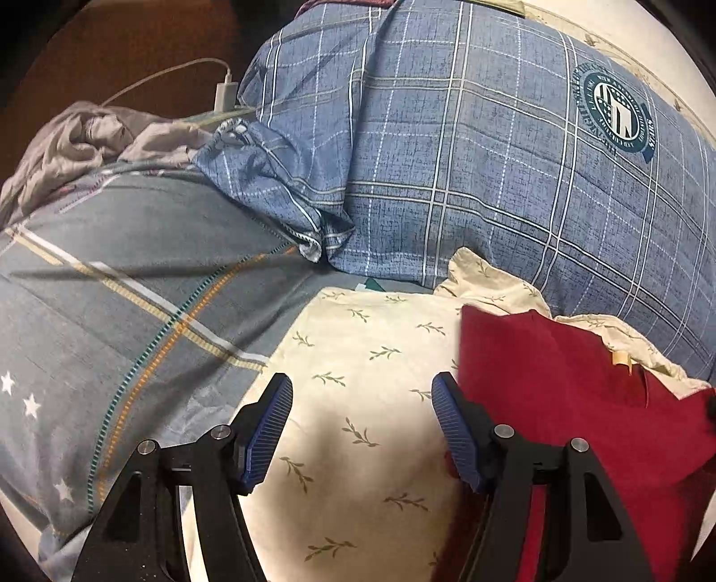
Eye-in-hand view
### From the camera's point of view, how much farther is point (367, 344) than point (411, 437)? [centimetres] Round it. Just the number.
7

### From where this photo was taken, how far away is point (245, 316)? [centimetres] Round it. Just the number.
24

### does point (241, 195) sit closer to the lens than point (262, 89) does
yes

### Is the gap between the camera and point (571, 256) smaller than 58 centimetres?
yes

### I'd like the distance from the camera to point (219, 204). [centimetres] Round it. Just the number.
25

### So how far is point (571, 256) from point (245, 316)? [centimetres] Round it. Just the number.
37

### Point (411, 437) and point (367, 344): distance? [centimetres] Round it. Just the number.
9

